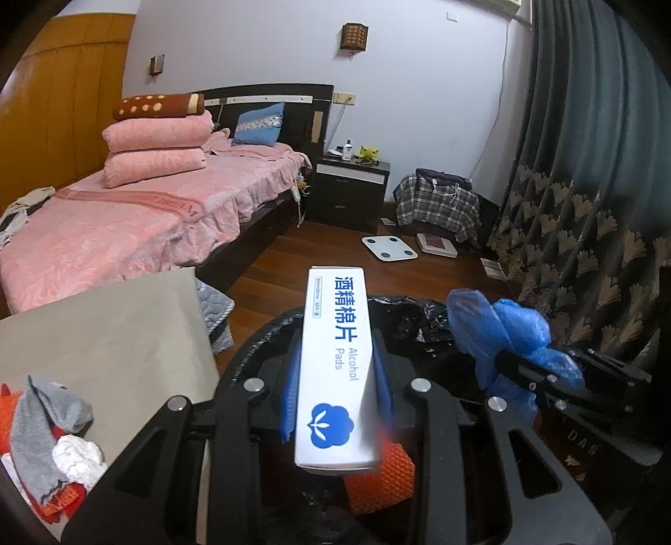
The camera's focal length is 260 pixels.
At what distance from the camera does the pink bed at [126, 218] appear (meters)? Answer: Approximately 0.628 meters
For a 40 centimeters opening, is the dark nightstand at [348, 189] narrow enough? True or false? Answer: False
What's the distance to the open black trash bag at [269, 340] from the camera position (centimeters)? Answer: Approximately 27.9 centimeters
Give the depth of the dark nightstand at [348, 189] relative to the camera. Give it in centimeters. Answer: Approximately 164.9 centimeters
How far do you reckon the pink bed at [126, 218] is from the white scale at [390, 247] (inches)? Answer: Approximately 56.9 inches
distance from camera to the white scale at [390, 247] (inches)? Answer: Approximately 64.2 inches
